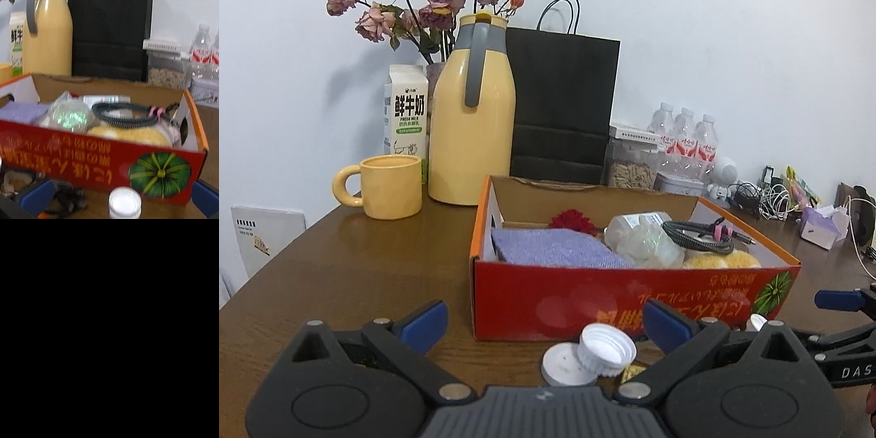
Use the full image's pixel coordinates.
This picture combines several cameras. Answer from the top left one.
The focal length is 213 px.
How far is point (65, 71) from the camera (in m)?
0.54
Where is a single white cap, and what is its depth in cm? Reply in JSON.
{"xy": [124, 206], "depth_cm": 18.1}
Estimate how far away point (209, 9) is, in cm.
54.6
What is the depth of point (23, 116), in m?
0.28
